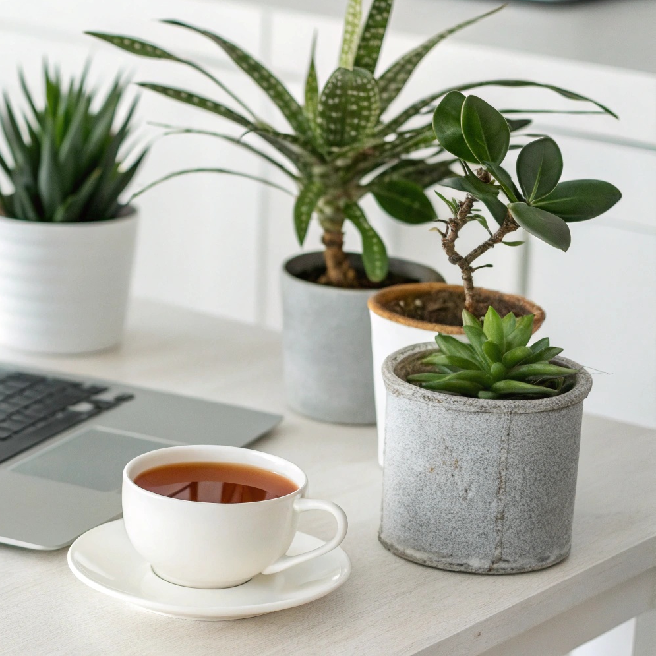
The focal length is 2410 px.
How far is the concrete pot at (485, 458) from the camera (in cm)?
129.8
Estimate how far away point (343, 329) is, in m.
1.511
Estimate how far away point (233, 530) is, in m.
1.254
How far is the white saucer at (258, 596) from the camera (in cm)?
127.2
